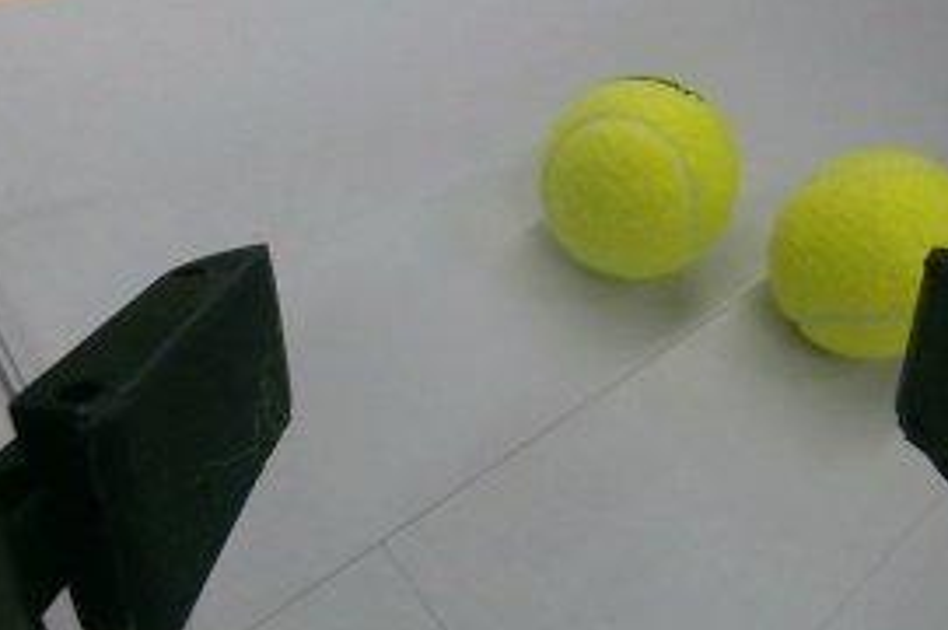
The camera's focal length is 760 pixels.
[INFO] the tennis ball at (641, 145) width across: 6 centimetres.
